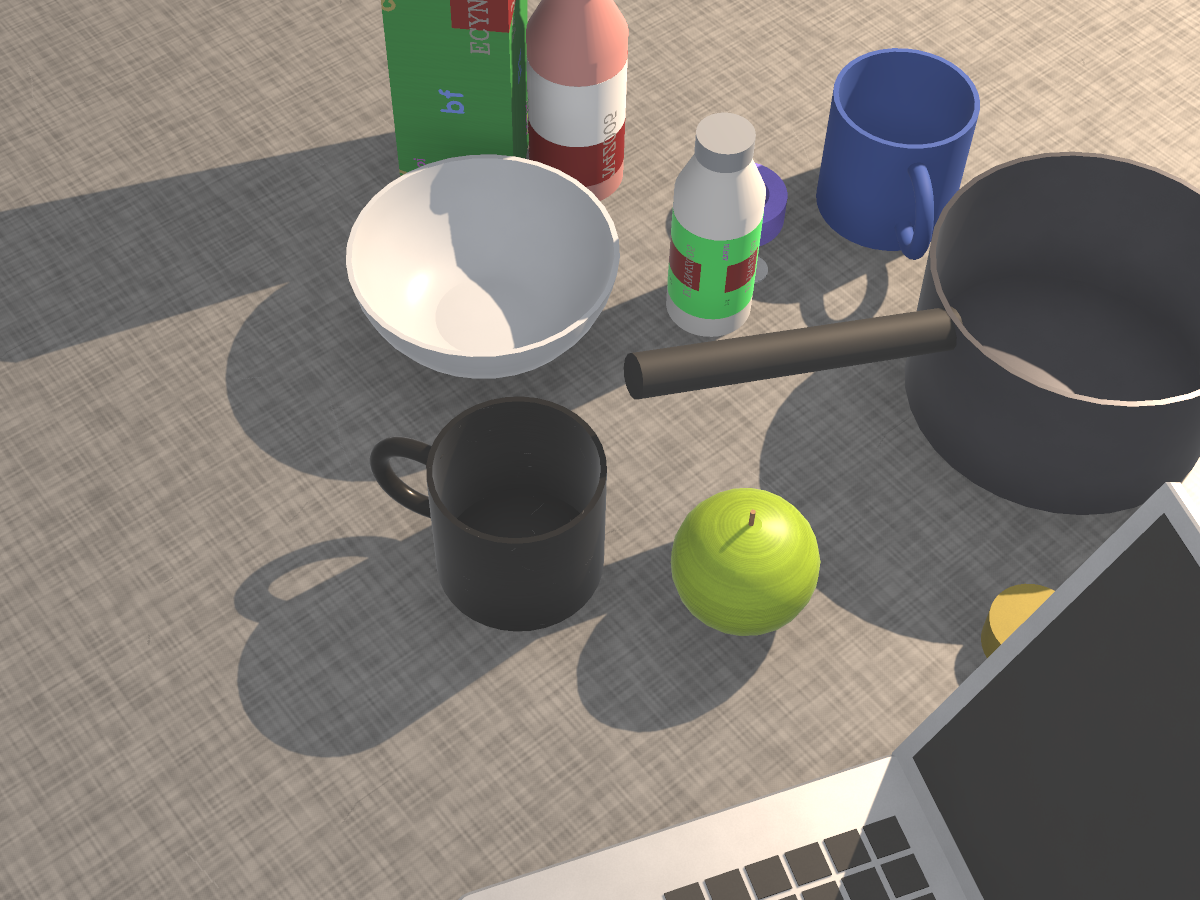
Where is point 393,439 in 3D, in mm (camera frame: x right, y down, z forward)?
(-99, -5, 816)

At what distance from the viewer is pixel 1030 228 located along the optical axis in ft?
3.081

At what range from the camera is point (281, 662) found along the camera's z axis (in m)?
0.820

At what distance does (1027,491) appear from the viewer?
870 millimetres

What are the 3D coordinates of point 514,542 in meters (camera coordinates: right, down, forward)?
(-0.039, 0.042, 0.769)

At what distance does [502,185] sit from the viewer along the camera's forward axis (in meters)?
0.955

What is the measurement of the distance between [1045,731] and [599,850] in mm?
200

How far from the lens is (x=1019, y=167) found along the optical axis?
0.898m

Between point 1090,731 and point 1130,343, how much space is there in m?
0.321

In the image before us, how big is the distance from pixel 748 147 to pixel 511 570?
24.4 cm

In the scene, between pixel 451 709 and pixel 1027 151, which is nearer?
pixel 451 709

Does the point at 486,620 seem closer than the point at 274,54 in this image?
Yes

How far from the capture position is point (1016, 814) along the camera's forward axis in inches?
28.32

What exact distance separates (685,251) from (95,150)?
0.377m

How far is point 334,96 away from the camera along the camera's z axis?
3.458 feet

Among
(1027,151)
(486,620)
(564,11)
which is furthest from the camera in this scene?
(1027,151)

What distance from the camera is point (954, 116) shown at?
3.205 ft
